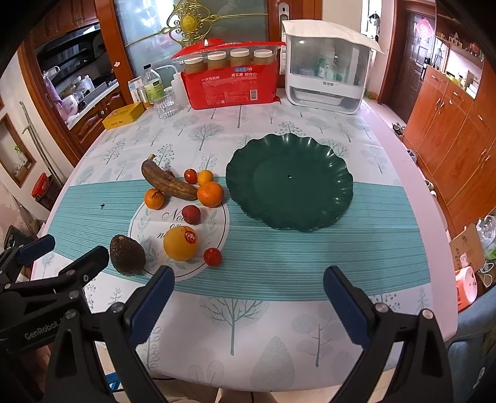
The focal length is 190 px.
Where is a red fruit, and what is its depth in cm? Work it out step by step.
Pixel: (190, 214)
Opposite edges: (181, 214), (201, 214)
Span in the image = 201 - 181 = 20 px
Physical span ~ 3.3 cm
Distance = focal length * physical span / span in the image = 190 * 3.3 / 20 = 31.4 cm
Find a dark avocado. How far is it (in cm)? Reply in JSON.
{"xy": [127, 254], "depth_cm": 23.5}
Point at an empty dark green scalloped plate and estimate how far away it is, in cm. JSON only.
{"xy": [290, 183], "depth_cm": 34.5}
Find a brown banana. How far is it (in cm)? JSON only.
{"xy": [169, 183], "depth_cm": 31.8}
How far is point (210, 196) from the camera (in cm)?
31.2
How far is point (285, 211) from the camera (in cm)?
31.1
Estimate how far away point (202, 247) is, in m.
0.296
